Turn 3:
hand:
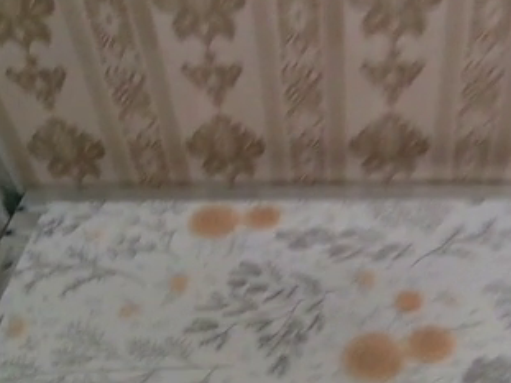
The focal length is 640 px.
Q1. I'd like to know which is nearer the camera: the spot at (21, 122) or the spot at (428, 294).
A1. The spot at (428, 294).

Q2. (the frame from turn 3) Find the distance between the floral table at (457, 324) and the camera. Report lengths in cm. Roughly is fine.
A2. Approx. 43 centimetres.

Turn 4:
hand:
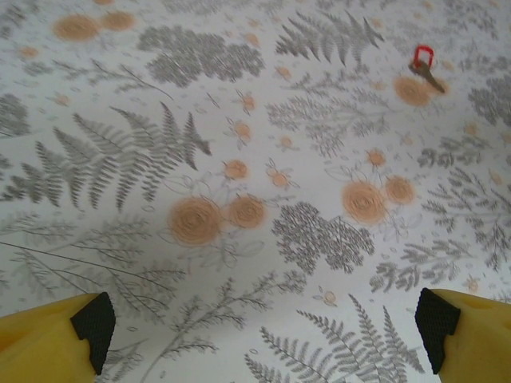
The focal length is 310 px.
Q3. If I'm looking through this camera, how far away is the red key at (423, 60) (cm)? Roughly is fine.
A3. Approx. 39 centimetres.

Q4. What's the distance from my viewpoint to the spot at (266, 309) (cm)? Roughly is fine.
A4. Approx. 22 centimetres.

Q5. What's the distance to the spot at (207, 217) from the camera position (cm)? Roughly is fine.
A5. Approx. 24 centimetres.

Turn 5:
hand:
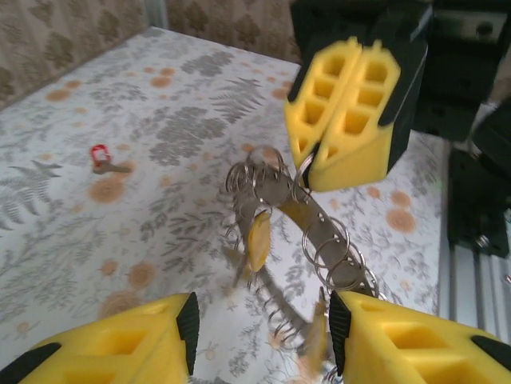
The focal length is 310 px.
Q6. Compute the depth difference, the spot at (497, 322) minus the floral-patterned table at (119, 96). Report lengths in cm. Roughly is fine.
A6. Approx. -23 centimetres.

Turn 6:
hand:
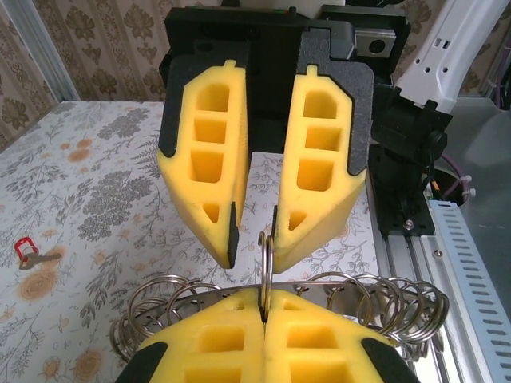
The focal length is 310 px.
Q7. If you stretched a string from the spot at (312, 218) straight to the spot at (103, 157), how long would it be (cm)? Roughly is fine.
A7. Approx. 59 centimetres.

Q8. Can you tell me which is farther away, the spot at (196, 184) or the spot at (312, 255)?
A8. The spot at (312, 255).

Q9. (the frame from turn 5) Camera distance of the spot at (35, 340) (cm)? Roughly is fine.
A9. Approx. 29 centimetres.

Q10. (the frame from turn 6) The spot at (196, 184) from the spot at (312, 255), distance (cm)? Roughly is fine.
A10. Approx. 34 centimetres.

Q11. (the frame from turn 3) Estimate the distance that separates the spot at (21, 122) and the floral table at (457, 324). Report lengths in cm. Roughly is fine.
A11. Approx. 40 centimetres.

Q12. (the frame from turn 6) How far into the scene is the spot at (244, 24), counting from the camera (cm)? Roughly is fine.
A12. Approx. 11 centimetres.

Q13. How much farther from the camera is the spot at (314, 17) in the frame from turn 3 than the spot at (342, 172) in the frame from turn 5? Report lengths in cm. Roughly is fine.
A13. 34 centimetres.

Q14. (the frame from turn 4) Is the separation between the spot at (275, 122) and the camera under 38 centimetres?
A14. Yes.

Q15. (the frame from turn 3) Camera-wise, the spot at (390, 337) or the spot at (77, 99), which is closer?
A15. The spot at (390, 337).

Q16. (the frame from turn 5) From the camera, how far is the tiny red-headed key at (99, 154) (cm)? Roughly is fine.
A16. Approx. 46 centimetres.

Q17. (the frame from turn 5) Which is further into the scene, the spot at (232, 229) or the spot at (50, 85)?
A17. The spot at (50, 85).

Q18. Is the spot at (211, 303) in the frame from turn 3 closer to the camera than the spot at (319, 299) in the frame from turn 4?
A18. No.

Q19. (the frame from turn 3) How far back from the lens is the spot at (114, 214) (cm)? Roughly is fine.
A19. Approx. 56 centimetres.

